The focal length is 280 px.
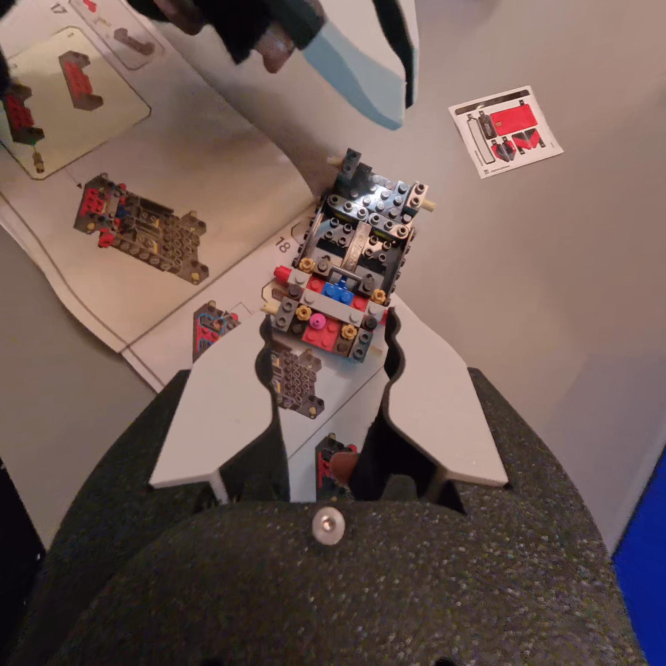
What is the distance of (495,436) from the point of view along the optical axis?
69 millimetres

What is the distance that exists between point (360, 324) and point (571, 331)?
0.458 ft

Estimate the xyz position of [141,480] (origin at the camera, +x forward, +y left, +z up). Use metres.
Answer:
(0.060, 0.042, -0.032)

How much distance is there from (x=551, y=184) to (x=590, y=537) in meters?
0.216

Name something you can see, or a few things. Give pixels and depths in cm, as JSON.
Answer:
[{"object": "open instruction booklet", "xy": [233, 172], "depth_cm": 15.6}, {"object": "part-built lego car chassis", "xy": [354, 259], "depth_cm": 15.0}]

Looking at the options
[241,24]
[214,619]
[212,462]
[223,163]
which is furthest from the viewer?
[223,163]

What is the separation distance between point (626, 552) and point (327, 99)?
0.312m

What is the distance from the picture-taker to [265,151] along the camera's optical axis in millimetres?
162

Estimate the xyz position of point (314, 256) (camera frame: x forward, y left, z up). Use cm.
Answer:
(15.1, 1.0, 4.1)

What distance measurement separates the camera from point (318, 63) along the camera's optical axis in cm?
10.5

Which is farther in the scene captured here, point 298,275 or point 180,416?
point 298,275

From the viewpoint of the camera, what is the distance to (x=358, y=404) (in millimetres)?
149

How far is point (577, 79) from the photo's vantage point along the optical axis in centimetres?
20.1

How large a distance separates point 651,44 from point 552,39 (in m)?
0.088

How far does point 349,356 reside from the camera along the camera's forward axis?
0.466 feet

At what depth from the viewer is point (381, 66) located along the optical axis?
10.9 centimetres

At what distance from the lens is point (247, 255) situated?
0.495 ft

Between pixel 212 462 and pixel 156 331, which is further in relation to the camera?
pixel 156 331
